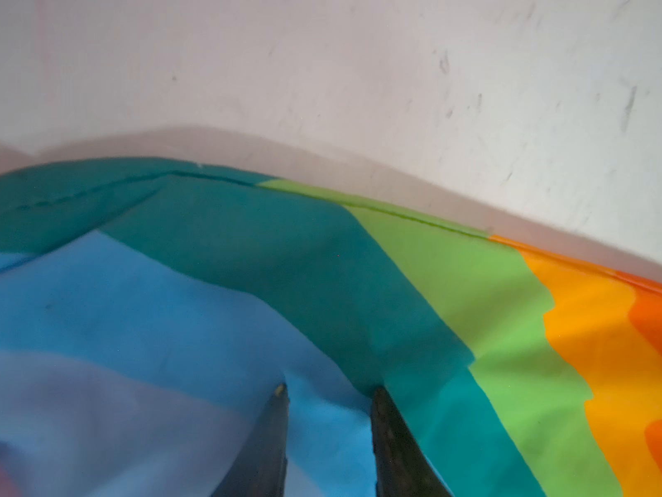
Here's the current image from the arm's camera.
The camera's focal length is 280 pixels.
pixel column 471, row 20 vs pixel column 586, row 231 closest:
pixel column 471, row 20
pixel column 387, row 209 z distance from camera:
9.9 cm
line length pixel column 280, row 105 to pixel column 387, row 209:
4.7 cm
